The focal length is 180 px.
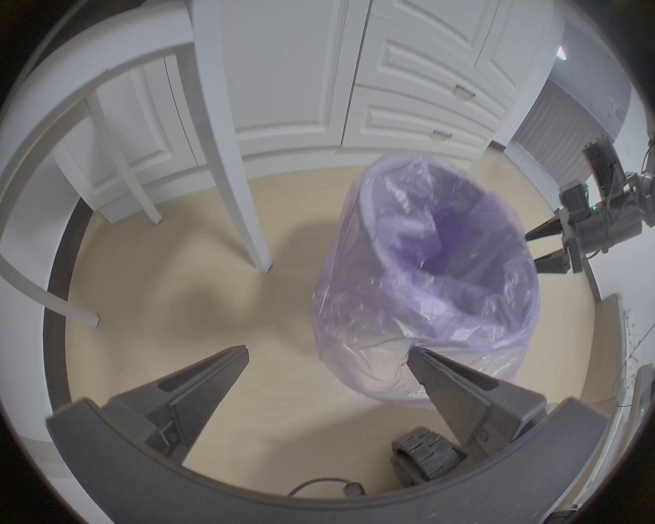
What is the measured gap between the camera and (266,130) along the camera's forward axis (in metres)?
0.361

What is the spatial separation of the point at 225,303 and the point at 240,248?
0.410ft

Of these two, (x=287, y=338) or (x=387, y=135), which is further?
(x=387, y=135)

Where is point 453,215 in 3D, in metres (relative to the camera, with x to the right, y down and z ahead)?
(0.180, -0.067, 0.214)

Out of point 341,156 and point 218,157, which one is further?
point 341,156

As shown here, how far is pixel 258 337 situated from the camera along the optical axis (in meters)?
0.286

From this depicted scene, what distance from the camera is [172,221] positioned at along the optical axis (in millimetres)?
379

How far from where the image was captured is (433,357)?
0.244ft

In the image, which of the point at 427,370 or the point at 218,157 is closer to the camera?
the point at 427,370

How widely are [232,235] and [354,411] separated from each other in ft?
1.430

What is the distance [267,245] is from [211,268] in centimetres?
13.2

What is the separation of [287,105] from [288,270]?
0.380 meters

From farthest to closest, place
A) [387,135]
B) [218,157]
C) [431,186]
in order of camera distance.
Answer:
[387,135], [431,186], [218,157]

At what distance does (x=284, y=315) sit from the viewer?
311 mm

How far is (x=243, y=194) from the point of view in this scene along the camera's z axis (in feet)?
0.595

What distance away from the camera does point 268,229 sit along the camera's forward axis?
400 millimetres

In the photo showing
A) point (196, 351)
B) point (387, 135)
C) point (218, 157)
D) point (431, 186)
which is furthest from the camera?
point (387, 135)

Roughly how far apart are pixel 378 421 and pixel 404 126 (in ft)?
2.480

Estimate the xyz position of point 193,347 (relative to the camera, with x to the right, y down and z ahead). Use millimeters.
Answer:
(-244, 155, 258)

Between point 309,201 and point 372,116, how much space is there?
305 mm

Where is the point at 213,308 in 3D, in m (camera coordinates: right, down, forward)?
(-0.217, 0.088, 0.297)

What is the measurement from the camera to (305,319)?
313 mm

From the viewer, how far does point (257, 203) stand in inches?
17.12
